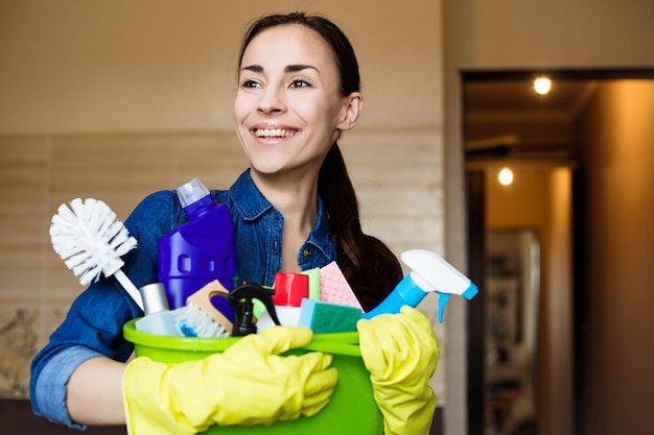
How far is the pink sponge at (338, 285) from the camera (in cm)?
85.5
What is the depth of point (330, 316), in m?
0.714
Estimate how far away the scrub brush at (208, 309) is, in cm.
71.7
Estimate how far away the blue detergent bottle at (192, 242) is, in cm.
79.4
